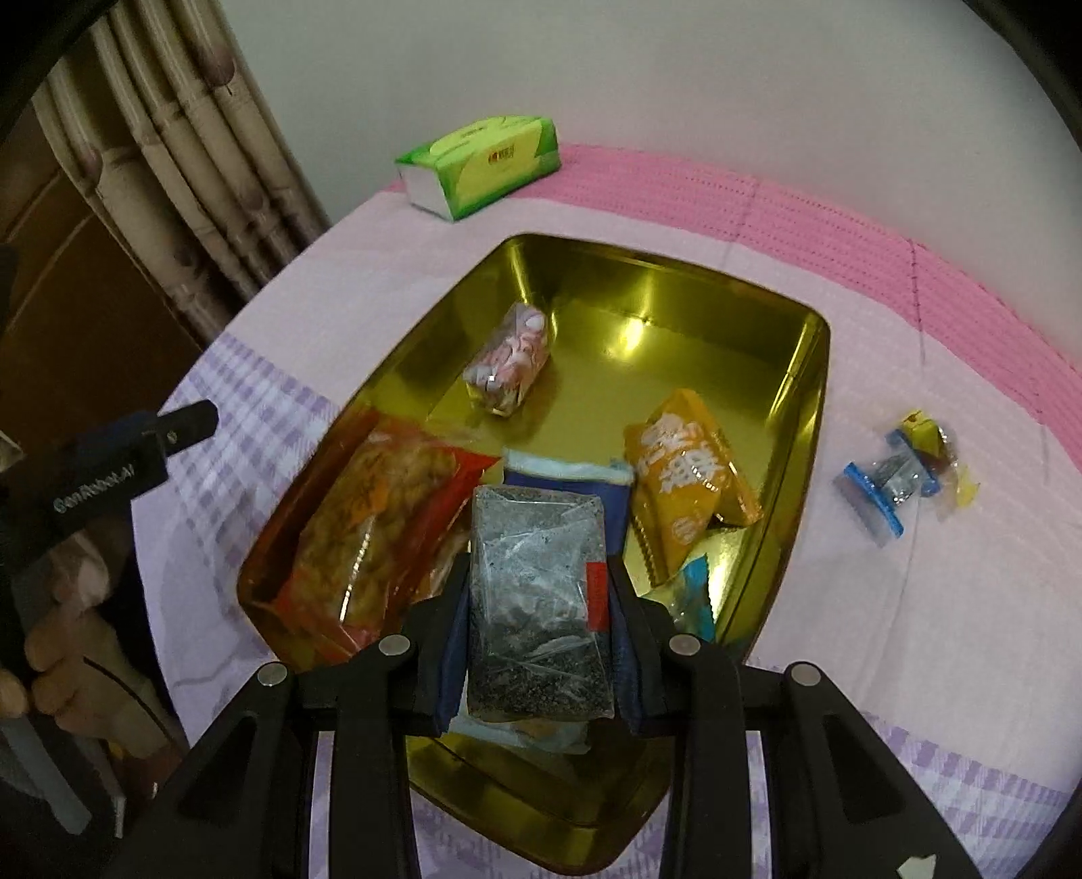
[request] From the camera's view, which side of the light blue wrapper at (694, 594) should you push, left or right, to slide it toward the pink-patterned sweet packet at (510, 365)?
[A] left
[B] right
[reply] [B] right
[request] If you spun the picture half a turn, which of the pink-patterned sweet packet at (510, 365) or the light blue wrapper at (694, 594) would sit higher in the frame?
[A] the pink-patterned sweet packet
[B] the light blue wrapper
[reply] [B] the light blue wrapper
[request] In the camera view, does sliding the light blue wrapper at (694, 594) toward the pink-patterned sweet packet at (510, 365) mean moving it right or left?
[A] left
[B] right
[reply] [A] left
